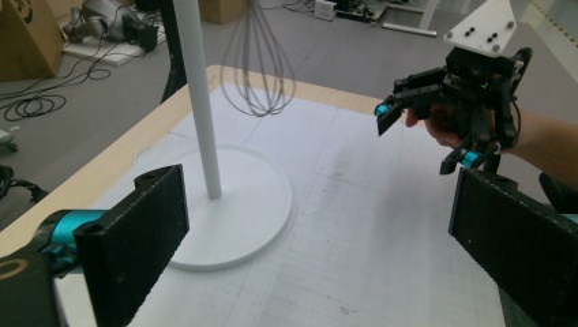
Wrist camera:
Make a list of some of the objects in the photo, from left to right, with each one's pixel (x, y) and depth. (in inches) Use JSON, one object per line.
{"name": "cardboard box", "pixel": [32, 40], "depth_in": 65.1}
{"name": "white round base stand", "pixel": [255, 203], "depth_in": 15.3}

